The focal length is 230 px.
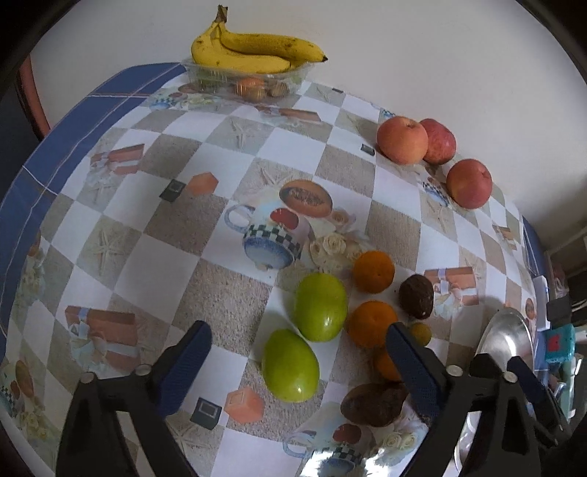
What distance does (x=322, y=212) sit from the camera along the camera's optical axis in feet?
0.703

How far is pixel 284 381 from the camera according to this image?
0.127m

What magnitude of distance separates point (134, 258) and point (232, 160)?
0.140 meters

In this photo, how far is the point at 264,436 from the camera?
133 mm

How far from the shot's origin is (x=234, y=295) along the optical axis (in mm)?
173

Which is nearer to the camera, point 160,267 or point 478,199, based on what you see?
point 160,267

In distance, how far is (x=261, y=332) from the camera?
166 millimetres

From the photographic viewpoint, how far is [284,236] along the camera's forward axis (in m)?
0.199

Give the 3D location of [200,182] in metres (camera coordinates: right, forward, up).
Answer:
(-0.096, 0.200, 0.075)

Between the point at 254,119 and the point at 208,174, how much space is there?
10.9 cm

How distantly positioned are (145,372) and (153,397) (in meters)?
0.010

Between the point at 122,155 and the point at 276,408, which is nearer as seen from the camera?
the point at 276,408

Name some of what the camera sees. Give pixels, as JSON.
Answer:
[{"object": "clear plastic tray", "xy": [246, 83]}]

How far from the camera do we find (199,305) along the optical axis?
6.44 inches

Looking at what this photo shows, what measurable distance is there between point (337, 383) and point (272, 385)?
2.45 inches

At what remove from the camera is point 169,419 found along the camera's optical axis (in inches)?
4.80

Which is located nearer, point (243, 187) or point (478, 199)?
point (243, 187)

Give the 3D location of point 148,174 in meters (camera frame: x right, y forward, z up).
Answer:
(-0.160, 0.193, 0.090)
